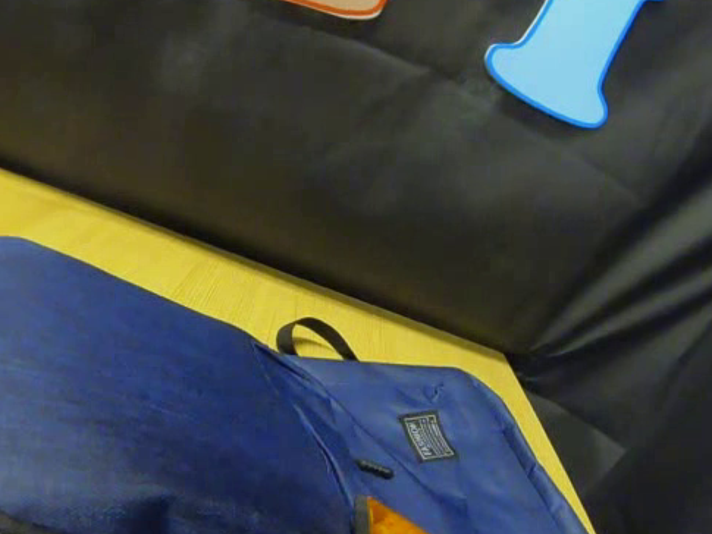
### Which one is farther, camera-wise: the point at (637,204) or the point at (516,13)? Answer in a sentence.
That's the point at (637,204).

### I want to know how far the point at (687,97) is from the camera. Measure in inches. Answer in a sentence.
I'd estimate 18.4 inches.

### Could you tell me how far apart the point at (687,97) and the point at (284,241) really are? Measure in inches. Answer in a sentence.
It's about 22.3 inches.

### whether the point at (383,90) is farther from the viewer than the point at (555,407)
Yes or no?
no

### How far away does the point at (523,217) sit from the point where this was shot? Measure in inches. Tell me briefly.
21.3 inches from the camera.

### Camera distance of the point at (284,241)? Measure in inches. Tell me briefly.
Approximately 21.2 inches.

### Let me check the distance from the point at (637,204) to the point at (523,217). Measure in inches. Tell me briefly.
About 6.7 inches apart.

